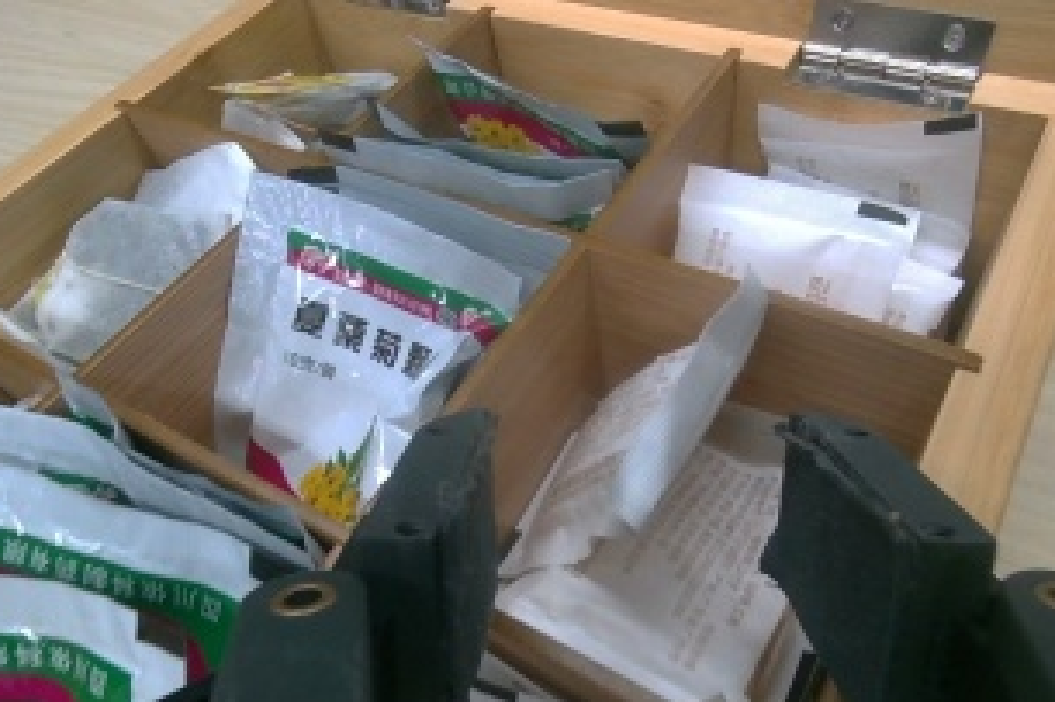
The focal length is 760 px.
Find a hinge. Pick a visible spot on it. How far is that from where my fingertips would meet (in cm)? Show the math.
Where the fingertips would meet: at (628, 458), depth ≈ 11.2 cm
Hinge: at (894, 43), depth ≈ 16.5 cm
Forward = object depth − fingertip depth = 16.5 − 11.2 = 5.3 cm
Right of the fingertips ≈ 6.3 cm
Down from the fingertips ≈ -8.8 cm
Straight-line distance = √(forward² + right² + down²) = √(5.3² + 6.3² + (-8.8)²) = 12.1 cm
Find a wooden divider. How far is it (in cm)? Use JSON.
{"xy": [780, 306], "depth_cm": 12.9}
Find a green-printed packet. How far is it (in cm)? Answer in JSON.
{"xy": [358, 347], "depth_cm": 15.4}
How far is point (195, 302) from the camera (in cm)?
15.4
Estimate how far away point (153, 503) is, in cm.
12.3
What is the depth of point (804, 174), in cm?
18.4
